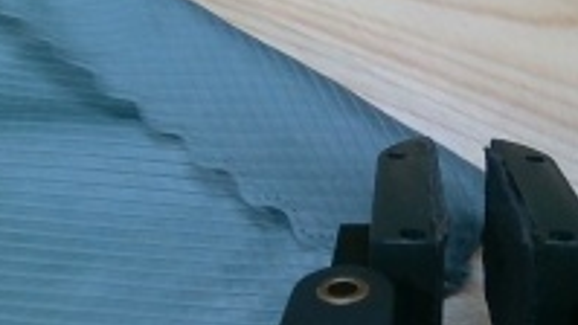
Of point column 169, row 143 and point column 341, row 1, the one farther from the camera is point column 341, row 1.
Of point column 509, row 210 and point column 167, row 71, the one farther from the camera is point column 167, row 71.
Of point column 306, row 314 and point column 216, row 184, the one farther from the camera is point column 216, row 184.
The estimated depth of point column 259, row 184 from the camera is 4 inches.
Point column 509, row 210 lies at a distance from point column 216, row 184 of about 2 inches.
